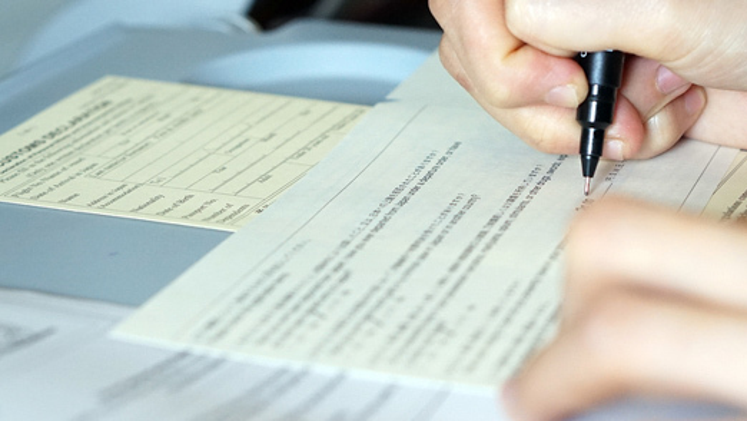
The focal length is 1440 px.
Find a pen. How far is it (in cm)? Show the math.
Location: (597, 106)
Edge pixels: (586, 195), (606, 50)
Size in pixels = sqrt((606 - 586)^2 + (195 - 50)^2) = 146 px
True size: about 4.5 cm
Depth = focal length * true size / size in pixels = 1440 * 4.5 / 146 = 44.4 cm
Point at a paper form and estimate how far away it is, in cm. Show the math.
Location: (408, 249)
Edge pixels: (116, 331), (734, 151)
Size in pixels = sqrt((734 - 116)^2 + (331 - 151)^2) = 644 px
True size: about 17.3 cm
Depth = focal length * true size / size in pixels = 1440 * 17.3 / 644 = 38.7 cm
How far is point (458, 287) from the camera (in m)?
0.372
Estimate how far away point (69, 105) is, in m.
0.501
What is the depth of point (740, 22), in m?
0.428
